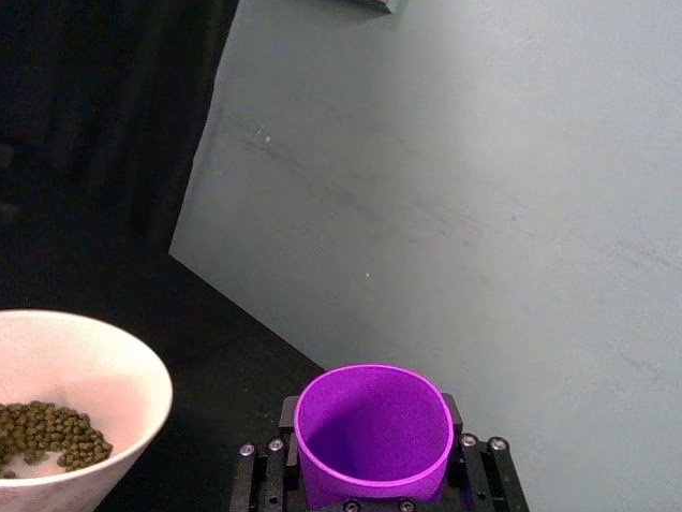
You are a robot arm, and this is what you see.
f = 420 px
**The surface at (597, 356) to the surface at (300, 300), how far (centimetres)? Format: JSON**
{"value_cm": 52.9}

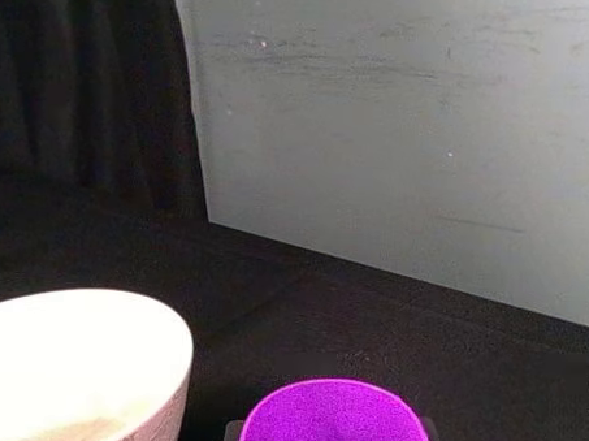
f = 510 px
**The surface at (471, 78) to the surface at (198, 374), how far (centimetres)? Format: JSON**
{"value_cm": 52.1}

